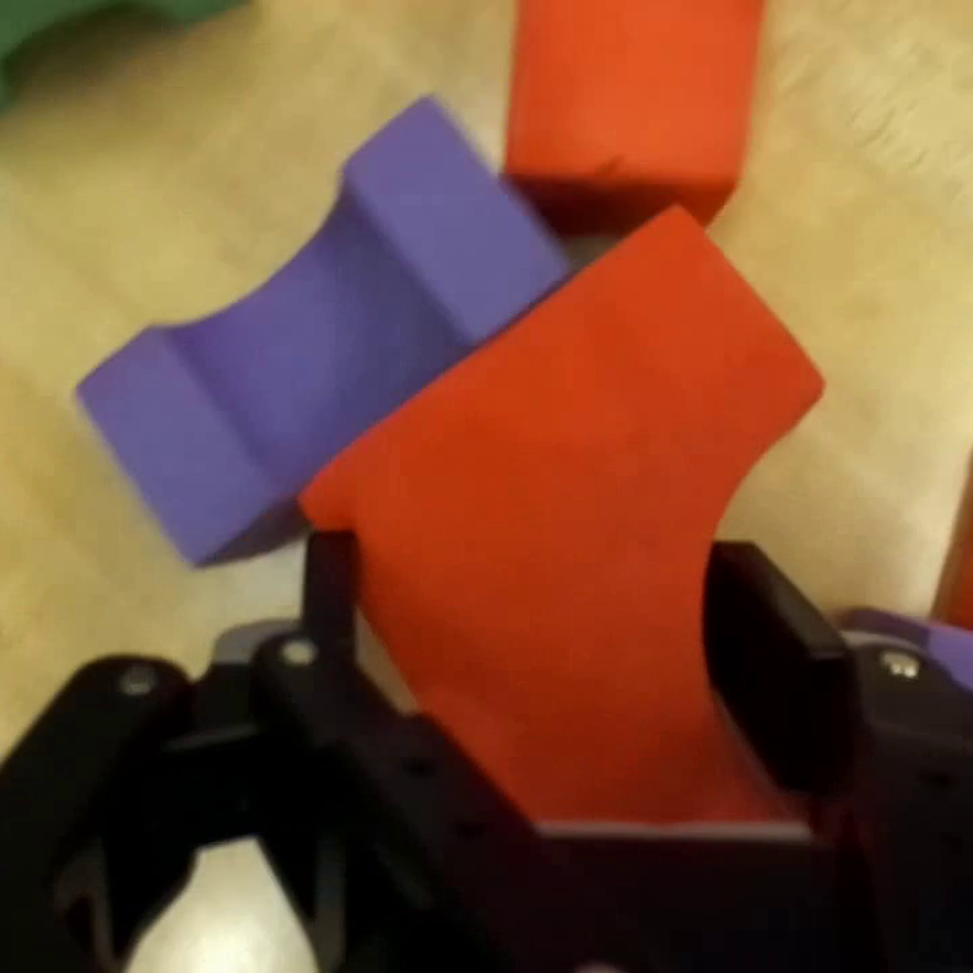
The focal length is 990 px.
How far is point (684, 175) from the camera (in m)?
0.154
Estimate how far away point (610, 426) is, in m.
0.149
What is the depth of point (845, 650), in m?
0.128
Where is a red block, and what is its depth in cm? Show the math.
Location: (635, 69)
Edge pixels: (510, 116), (749, 116)
Apparent span = 749 - 510 = 239 px
True span ≈ 3.7 cm
Distance = focal length * true span / apparent span = 990 * 3.7 / 239 = 15.3 cm
